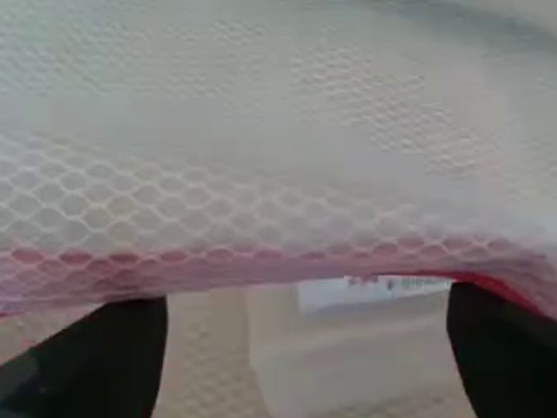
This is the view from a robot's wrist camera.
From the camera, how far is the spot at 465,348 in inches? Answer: 3.9 inches.
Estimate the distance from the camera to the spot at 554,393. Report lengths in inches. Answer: 3.0 inches.
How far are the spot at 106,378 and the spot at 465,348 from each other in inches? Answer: 2.5 inches.
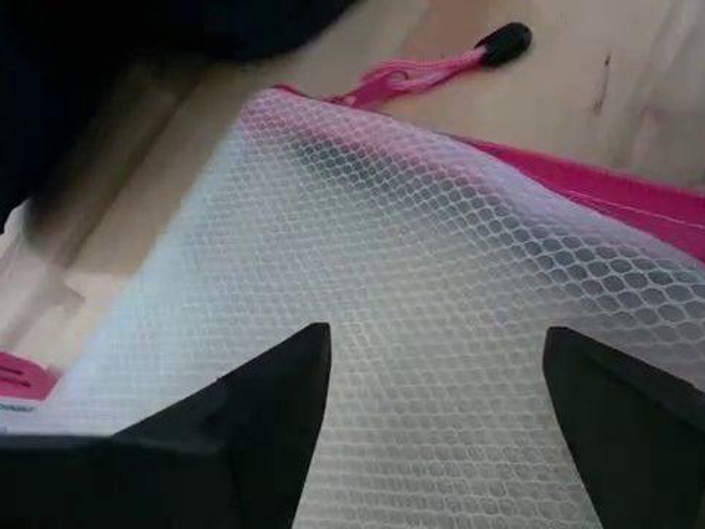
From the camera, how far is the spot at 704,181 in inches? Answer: 5.1 inches.
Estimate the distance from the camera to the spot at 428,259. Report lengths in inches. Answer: 6.3 inches.
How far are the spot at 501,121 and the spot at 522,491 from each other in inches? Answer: 4.9 inches.
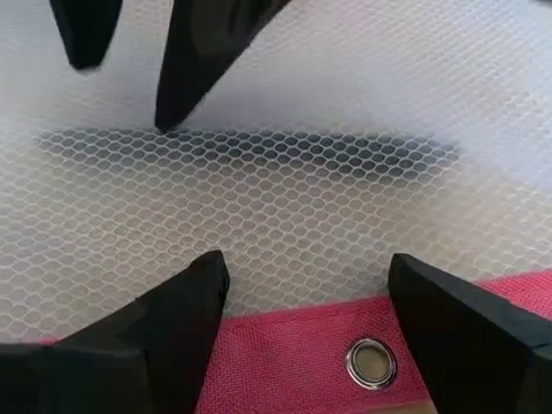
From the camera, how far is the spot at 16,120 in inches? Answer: 5.1 inches.
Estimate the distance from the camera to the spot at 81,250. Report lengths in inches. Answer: 4.2 inches.
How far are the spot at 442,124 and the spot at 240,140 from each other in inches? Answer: 2.7 inches.
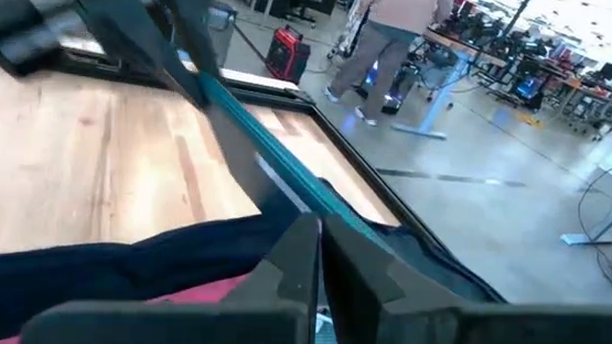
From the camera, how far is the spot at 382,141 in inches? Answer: 112.5 inches.
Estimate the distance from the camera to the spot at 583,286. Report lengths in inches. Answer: 83.9 inches.
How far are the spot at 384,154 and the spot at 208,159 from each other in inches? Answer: 88.7 inches.
